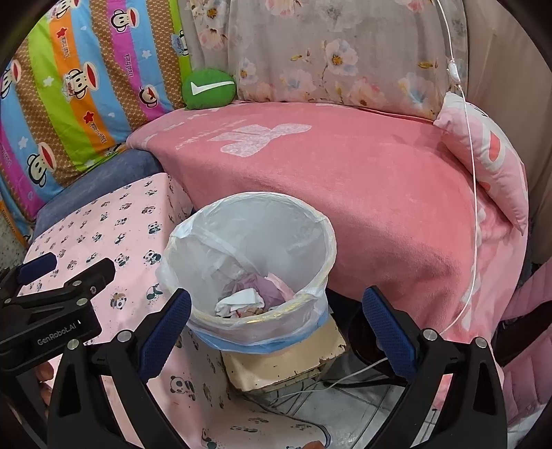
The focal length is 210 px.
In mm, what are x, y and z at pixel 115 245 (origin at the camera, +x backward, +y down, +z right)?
(-322, 24, -309)

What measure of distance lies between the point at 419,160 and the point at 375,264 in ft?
0.911

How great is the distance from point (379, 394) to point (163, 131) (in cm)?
146.2

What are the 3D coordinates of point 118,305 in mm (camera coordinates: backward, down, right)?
(-228, 102, -223)

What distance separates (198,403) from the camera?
17.0cm

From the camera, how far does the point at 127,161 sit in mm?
738

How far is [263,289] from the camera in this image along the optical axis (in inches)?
17.01

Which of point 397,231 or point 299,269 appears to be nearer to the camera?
point 397,231

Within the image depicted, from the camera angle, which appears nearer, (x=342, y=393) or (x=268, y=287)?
(x=268, y=287)

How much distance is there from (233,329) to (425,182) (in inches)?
15.24

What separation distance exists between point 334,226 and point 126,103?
121.5cm

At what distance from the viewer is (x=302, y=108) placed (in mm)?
754

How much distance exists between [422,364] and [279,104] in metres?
1.055

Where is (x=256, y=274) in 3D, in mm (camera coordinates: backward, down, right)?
(-470, 91, -46)

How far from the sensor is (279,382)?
0.358 metres

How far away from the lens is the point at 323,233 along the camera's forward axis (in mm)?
294

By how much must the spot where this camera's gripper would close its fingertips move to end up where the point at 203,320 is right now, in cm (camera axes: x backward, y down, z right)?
(-7.2, 5.5, -7.8)

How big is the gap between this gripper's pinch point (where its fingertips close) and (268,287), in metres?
0.317

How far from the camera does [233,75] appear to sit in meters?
1.036

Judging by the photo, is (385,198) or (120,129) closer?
(385,198)

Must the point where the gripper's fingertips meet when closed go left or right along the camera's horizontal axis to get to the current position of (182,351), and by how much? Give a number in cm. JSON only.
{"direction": "left", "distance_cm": 11.1}

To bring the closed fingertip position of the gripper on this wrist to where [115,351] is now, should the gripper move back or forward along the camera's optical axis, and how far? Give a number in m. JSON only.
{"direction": "back", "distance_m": 0.076}

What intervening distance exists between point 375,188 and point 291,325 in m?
0.245

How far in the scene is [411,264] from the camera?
9.91 inches

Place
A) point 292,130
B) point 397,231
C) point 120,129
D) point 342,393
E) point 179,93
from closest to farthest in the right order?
1. point 397,231
2. point 292,130
3. point 342,393
4. point 120,129
5. point 179,93

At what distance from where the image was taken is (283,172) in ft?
1.218

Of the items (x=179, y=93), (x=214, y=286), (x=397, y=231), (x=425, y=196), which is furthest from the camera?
(x=179, y=93)
